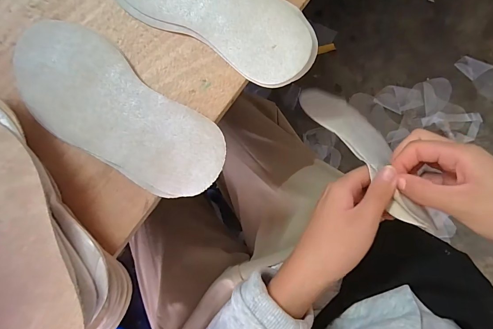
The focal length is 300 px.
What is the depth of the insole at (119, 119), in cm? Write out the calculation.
Opposite edges: (19, 37), (210, 187)
True span ≈ 23.8 cm
Span in pixels = √((210 − 19)² + (187 − 37)²) = 243 px
Depth = focal length × true span ÷ span in pixels = 300 × 23.8 ÷ 243 = 29.4 cm
